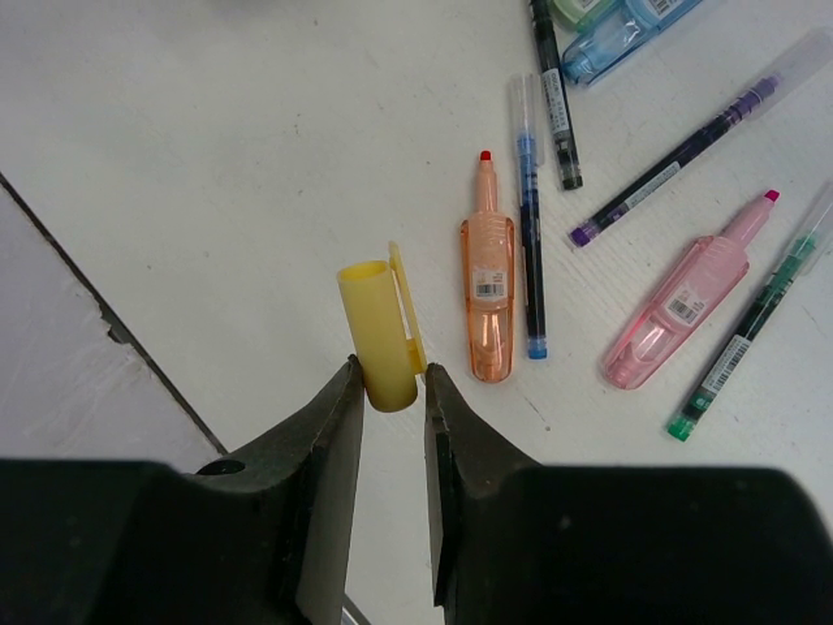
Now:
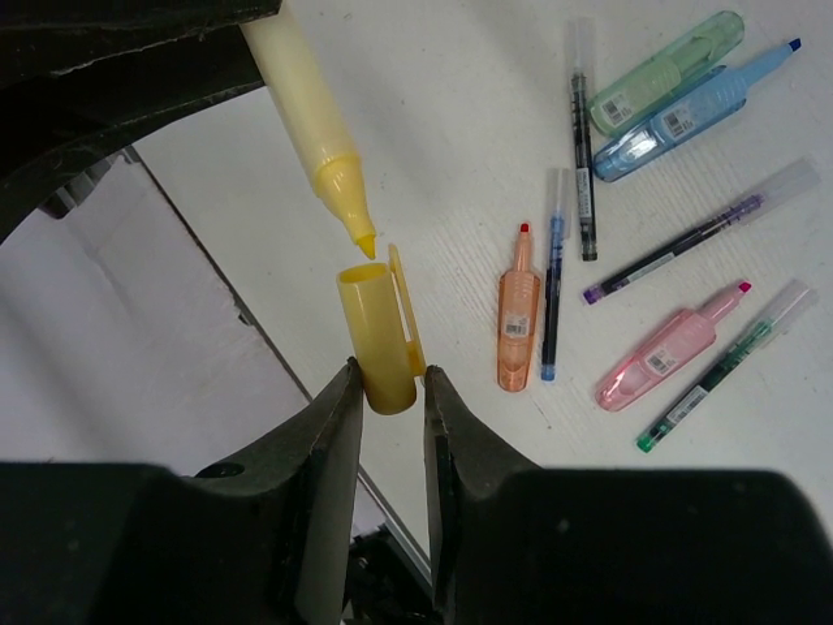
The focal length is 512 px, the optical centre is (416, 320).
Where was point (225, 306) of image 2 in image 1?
[88, 321]
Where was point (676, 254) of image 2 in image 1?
[681, 164]
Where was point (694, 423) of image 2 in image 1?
[737, 391]
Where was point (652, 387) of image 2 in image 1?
[679, 345]
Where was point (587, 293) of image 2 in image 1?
[576, 232]
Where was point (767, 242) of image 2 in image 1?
[786, 139]
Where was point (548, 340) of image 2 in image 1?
[534, 301]
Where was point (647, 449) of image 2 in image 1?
[683, 437]
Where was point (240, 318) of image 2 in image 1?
[109, 335]
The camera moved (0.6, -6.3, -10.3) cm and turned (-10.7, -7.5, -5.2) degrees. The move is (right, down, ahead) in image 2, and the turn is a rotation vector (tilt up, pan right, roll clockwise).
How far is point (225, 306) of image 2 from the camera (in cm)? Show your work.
Same point in image 1: (88, 321)
Lens distortion: small
With the camera's turn undone = (88, 321) rotated by (10.7, 7.5, 5.2) degrees = (175, 202)
Parallax in y = 202 - 306 = -104 px
Pixels from centre = 202 - 320 = -118 px
Depth = (focal length * move down - pixels from centre * move ahead) / parallax = (512 * (-6.3) - (-118) * (-10.3)) / (-104) = (-3225.6 - 1215.4) / (-104) = -4441 / (-104) = 42.7 cm
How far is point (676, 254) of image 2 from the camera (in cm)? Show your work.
Same point in image 1: (681, 164)
Lens distortion: small
With the camera's turn undone = (681, 164) rotated by (10.7, 7.5, 5.2) degrees = (820, 65)
Parallax in y = 65 - 254 = -189 px
Pixels from centre = 65 - 320 = -255 px
Depth = (focal length * move down - pixels from centre * move ahead) / parallax = (512 * (-6.3) - (-255) * (-10.3)) / (-189) = (-3225.6 - 2626.5) / (-189) = -5852.1 / (-189) = 31.0 cm
